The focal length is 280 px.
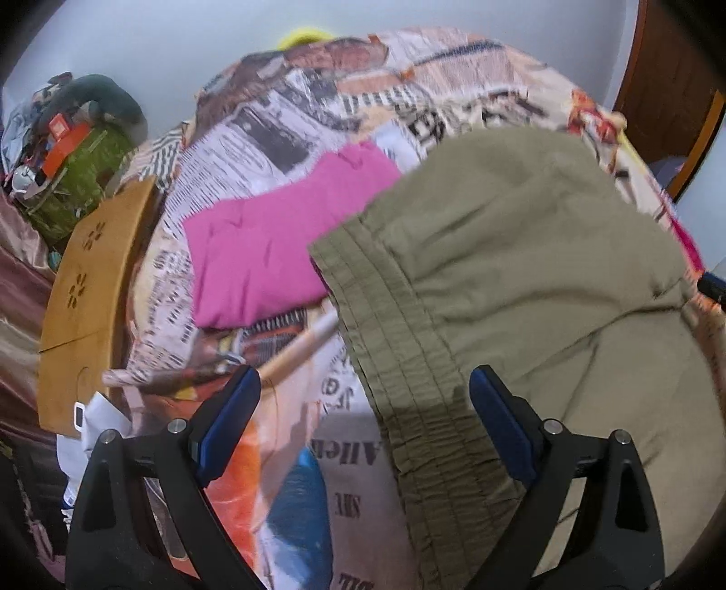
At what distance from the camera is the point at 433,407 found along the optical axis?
135mm

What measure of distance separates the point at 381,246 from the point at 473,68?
0.44 metres

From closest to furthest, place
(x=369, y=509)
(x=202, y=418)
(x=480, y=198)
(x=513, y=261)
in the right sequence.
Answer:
(x=202, y=418) → (x=369, y=509) → (x=513, y=261) → (x=480, y=198)

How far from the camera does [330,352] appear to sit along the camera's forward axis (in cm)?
21.7

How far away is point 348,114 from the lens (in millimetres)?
385

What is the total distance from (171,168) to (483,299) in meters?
0.73

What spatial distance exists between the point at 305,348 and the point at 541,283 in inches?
6.71

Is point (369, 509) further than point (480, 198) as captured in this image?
No

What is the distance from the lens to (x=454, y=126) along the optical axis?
0.821 feet

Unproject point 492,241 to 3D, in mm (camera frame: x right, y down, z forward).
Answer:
(85, -34, 169)

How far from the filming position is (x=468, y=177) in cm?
19.6

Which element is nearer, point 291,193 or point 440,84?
point 291,193

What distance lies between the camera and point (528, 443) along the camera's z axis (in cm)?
6.1

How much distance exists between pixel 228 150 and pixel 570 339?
0.46 m

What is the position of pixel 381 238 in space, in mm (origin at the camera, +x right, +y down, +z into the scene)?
(13, -40, 202)

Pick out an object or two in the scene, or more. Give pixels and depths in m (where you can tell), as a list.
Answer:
- newspaper-print cover [254, 150]: 0.348 m
- folded pink garment [263, 254]: 0.257 m
- tan cardboard box [86, 300]

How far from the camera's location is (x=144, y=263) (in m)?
0.28

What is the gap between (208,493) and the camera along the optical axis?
0.15 meters
